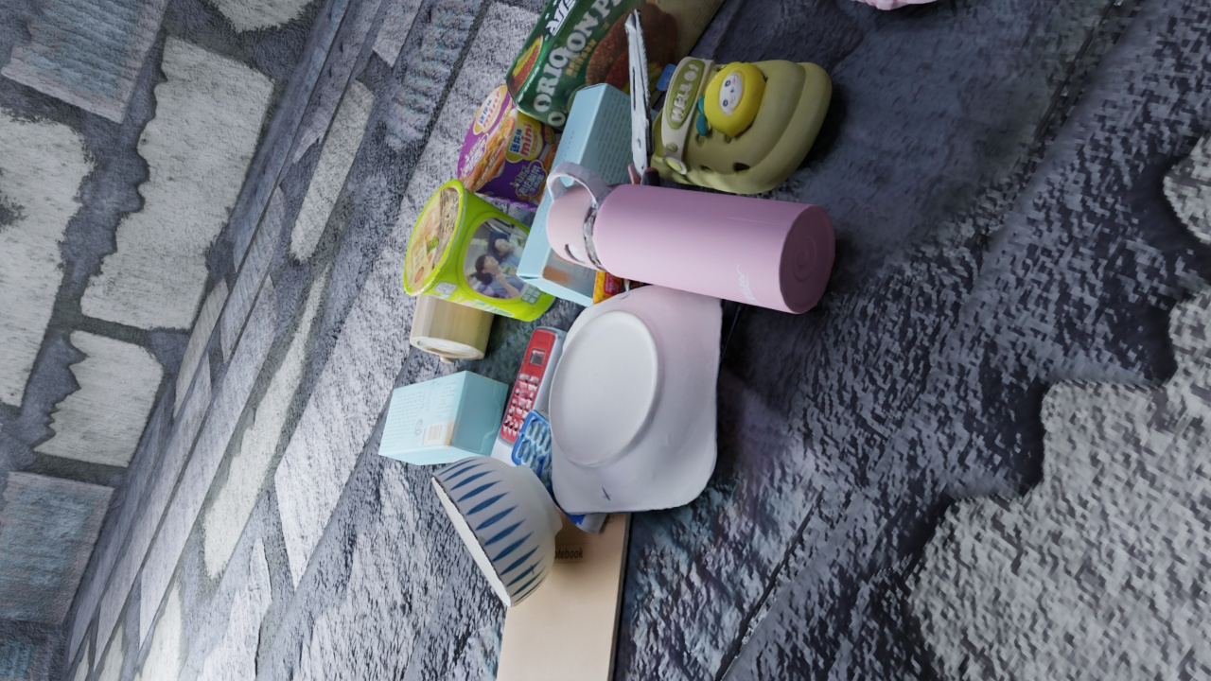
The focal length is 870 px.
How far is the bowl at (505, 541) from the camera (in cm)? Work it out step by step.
Edges: (452, 463), (532, 593)
Actual size ≈ 11.6 cm
Size in the image = √((532 - 452)² + (593 - 463)²) = 153 px
Distance = focal length · actual size / size in the image = 870 · 11.6 / 153 = 66.0 cm
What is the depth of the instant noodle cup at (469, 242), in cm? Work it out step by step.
Edges: (403, 263), (554, 297)
Actual size ≈ 14.3 cm
Size in the image = √((554 - 403)² + (297 - 263)²) = 155 px
Distance = focal length · actual size / size in the image = 870 · 14.3 / 155 = 80.3 cm
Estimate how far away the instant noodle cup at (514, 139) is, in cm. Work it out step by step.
Edges: (506, 85), (471, 191)
Actual size ≈ 10.8 cm
Size in the image = √((506 - 471)² + (191 - 85)²) = 112 px
Distance = focal length · actual size / size in the image = 870 · 10.8 / 112 = 83.9 cm
